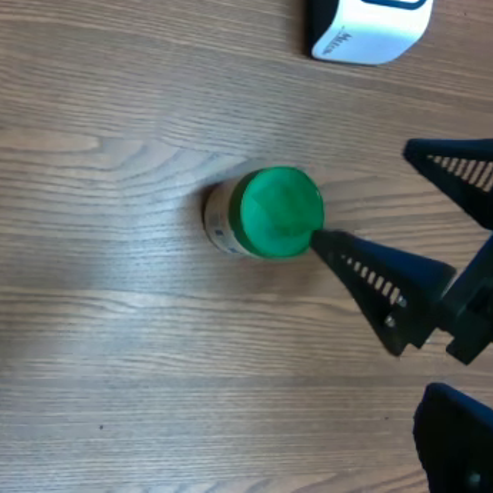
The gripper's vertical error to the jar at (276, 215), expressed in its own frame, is 6 cm down.
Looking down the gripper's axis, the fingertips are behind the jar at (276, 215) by 23 cm.
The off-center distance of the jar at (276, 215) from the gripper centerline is 6 cm right.
